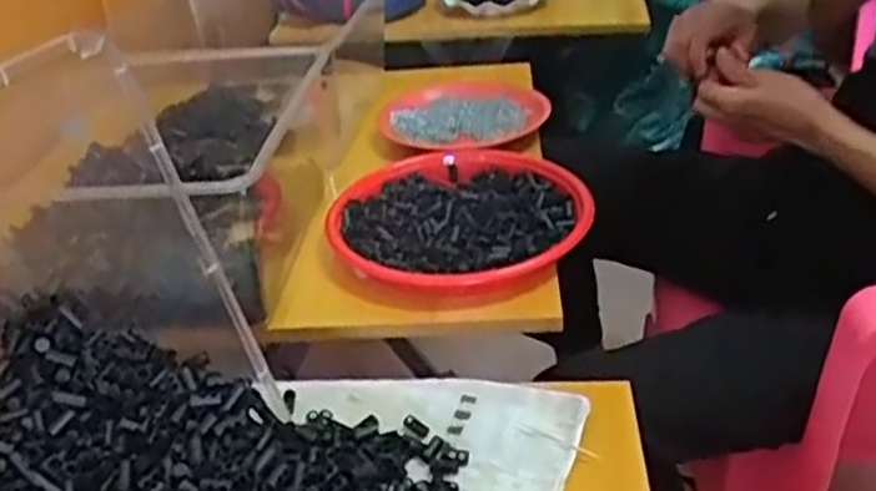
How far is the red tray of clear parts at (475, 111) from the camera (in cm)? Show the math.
Opposite edges: (378, 120), (551, 110)
True span ≈ 20.4 cm
Span in the image = √((551 − 378)² + (120 − 110)²) = 173 px
Focal length ≈ 870 px
Depth = focal length × true span / span in the image = 870 × 20.4 / 173 = 102.6 cm
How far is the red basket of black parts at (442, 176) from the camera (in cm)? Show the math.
Opposite edges: (326, 221), (593, 221)
True span ≈ 25.1 cm
Span in the image = 593 − 326 = 267 px
Depth = focal length × true span / span in the image = 870 × 25.1 / 267 = 81.8 cm
